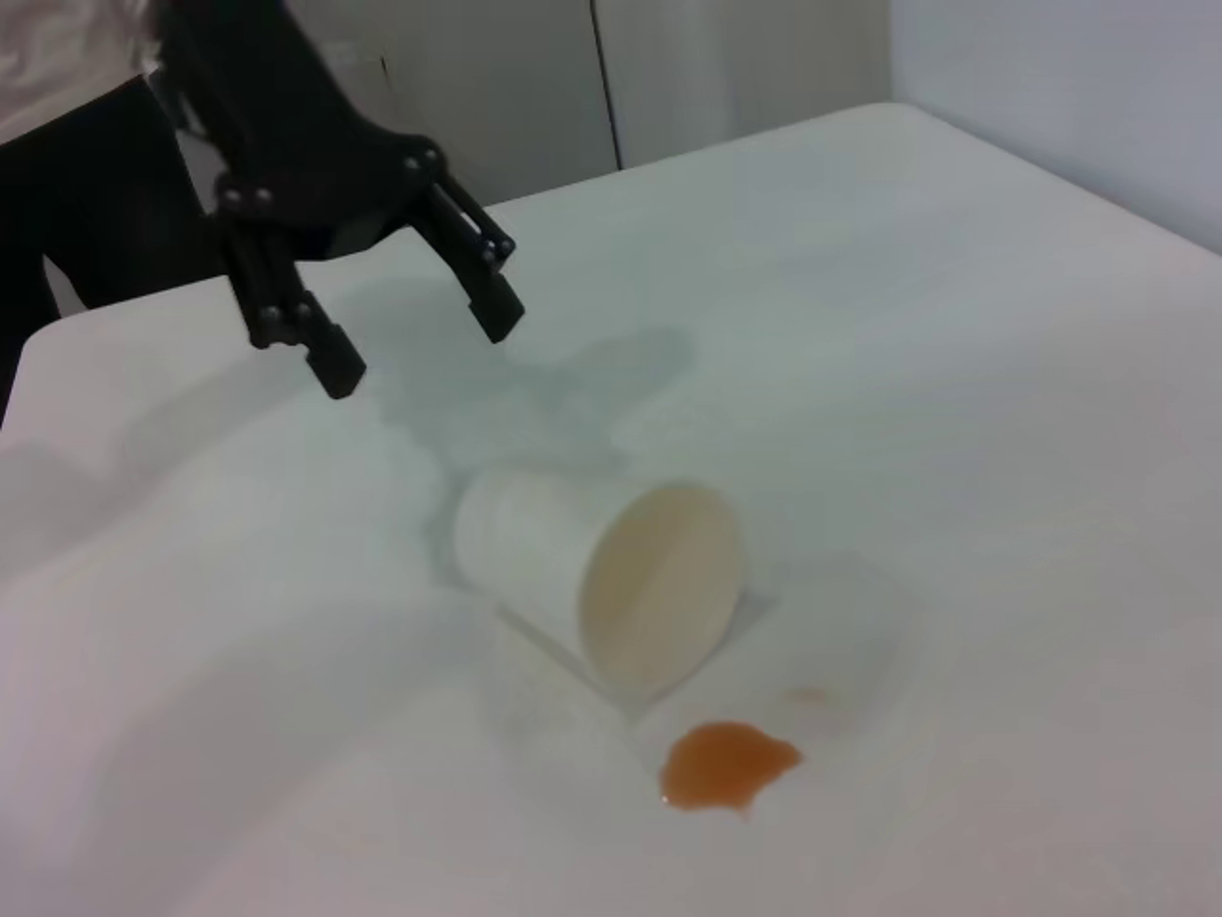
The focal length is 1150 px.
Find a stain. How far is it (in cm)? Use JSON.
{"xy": [724, 765], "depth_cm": 37.1}
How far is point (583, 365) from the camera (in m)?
0.60
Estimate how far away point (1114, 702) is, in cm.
37.2
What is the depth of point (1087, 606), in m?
0.41
